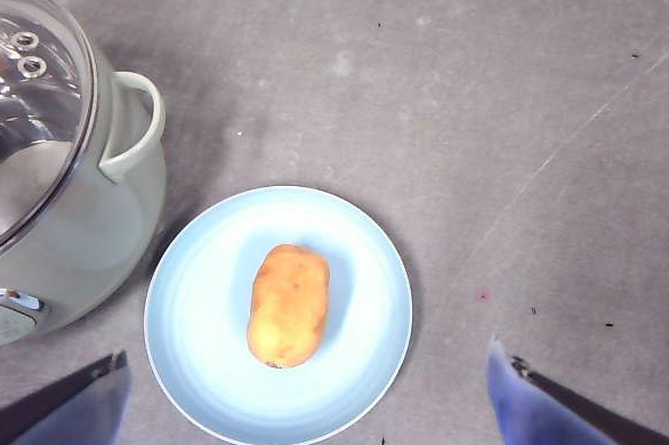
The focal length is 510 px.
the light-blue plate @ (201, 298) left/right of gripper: Left
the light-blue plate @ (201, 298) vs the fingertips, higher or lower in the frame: Higher
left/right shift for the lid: 0.23 meters left
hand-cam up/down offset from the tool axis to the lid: 0.07 meters up
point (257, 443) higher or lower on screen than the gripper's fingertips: Lower
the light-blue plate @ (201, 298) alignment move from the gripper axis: 0.09 meters left / 0.10 meters down
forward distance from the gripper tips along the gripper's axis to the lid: 0.32 meters
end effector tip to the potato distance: 0.22 meters
